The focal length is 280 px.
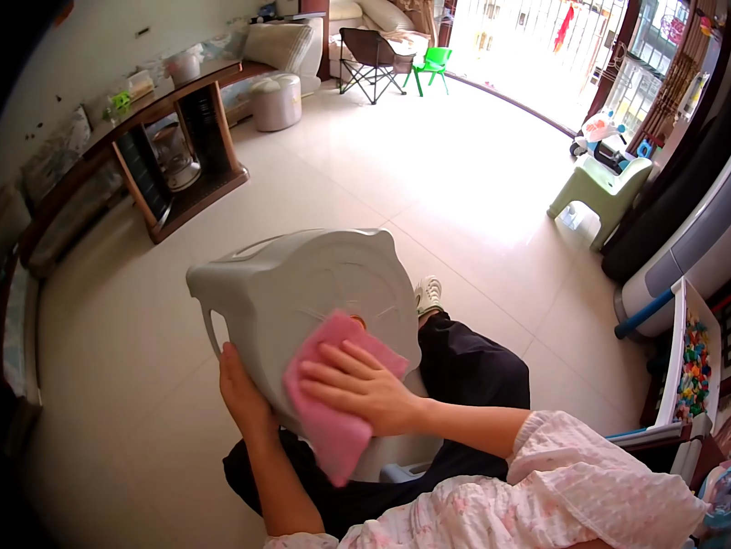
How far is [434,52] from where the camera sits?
170.6cm

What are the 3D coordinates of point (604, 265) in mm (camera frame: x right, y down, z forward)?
(1229, -55, 1067)

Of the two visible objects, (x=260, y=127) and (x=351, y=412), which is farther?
(x=260, y=127)

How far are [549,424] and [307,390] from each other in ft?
0.97

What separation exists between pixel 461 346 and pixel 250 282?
1.890 feet

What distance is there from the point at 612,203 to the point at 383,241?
4.467 ft

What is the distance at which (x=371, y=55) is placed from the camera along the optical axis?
1.54 metres

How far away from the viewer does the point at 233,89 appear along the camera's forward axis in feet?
4.75

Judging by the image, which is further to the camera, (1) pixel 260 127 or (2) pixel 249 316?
(1) pixel 260 127

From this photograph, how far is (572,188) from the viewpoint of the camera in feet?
3.60

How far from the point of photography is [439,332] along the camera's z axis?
2.512 ft

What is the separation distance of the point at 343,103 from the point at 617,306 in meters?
2.39

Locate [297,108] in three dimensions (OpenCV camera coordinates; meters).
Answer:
(-0.479, -1.083, 1.589)

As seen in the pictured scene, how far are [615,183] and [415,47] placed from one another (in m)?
2.24

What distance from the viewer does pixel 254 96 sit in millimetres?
1432

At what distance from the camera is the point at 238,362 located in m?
0.27

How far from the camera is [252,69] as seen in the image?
164.3cm

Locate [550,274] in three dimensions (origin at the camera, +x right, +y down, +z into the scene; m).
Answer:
(0.822, -0.002, 1.064)

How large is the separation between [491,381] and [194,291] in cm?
59.9

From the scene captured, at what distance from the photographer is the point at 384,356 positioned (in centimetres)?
35.3
